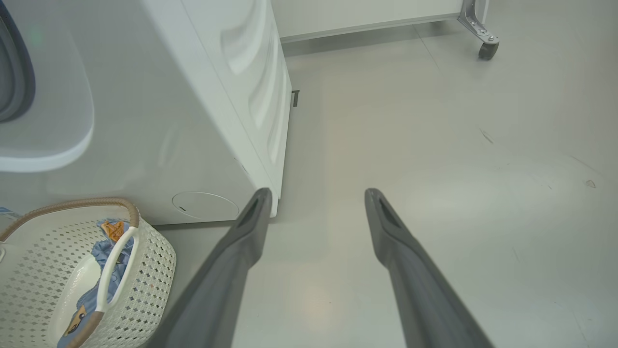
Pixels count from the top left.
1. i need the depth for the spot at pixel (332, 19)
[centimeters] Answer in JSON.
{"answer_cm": 78.8}
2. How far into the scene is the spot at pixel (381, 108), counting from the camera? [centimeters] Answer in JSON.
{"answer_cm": 64.5}
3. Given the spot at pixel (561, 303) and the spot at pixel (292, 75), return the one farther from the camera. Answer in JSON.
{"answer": "spot at pixel (292, 75)"}
